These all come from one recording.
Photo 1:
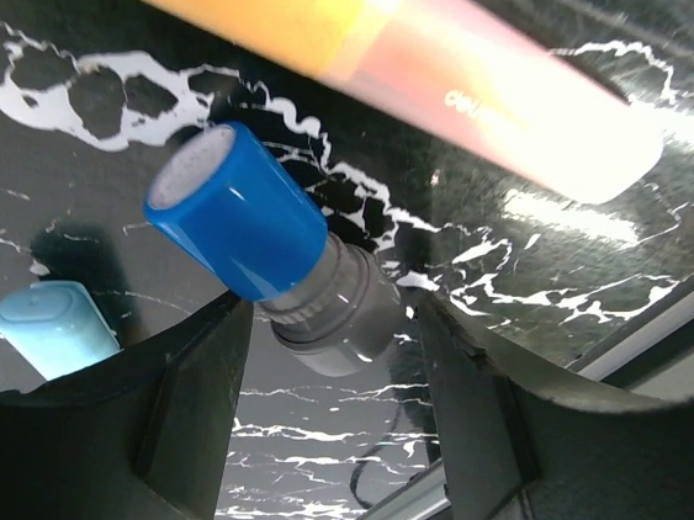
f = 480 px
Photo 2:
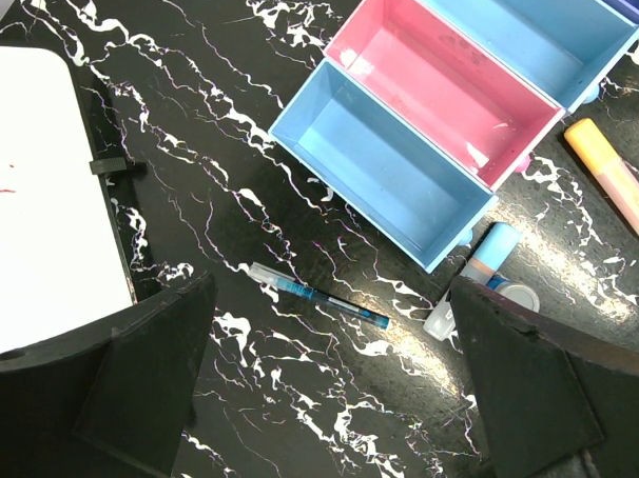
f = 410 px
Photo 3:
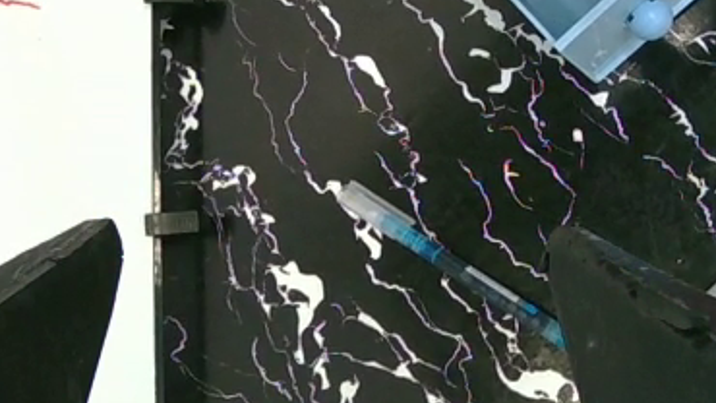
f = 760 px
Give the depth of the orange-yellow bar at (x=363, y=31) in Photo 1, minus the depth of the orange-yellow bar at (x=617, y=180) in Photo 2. -10.3 inches
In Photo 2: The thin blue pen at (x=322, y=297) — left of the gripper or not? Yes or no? Yes
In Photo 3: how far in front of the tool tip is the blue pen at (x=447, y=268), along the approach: About 4.6 inches
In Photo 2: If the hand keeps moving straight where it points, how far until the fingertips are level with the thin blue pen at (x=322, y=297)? About 4.7 inches
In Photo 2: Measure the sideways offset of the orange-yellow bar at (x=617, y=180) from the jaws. Right by 9.1 inches
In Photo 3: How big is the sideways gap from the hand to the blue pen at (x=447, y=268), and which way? Right by 2.1 inches
